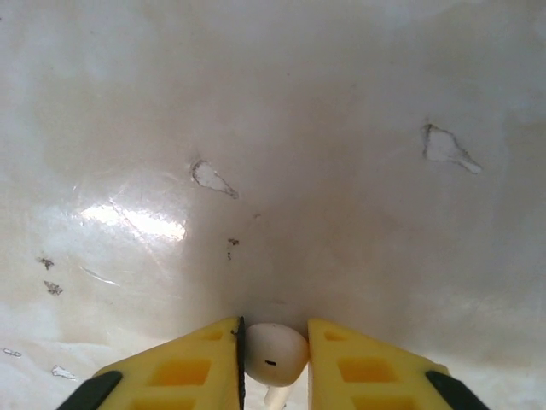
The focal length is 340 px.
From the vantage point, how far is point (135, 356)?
0.227 ft

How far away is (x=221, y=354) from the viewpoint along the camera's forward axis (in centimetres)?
7.0

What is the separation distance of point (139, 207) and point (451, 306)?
0.274 ft

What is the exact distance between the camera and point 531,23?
63 millimetres

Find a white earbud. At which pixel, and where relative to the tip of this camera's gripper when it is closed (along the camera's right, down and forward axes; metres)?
[275, 354], offset (0.000, 0.000, -0.012)

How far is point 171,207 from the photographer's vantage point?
0.080m

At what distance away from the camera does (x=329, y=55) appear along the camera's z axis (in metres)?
0.067

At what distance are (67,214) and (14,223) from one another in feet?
0.049

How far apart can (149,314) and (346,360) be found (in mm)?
55

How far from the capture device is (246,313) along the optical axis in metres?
0.091

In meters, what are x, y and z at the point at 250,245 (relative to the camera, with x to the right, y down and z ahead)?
(-0.006, 0.009, 0.083)

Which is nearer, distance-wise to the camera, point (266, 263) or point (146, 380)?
point (146, 380)

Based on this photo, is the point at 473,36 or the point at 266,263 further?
the point at 266,263

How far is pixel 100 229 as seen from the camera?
3.28 inches

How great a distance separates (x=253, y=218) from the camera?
80 millimetres

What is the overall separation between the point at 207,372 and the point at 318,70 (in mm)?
64

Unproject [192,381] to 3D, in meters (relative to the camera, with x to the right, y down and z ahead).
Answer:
(-0.017, 0.036, 0.070)
